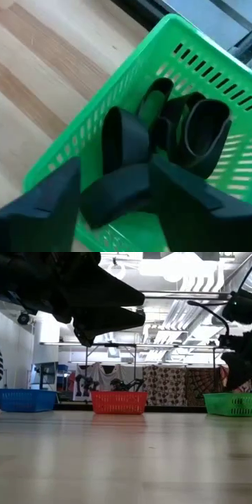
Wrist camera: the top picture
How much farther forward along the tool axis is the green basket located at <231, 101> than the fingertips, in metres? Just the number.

0.075

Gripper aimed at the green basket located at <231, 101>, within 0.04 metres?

No.

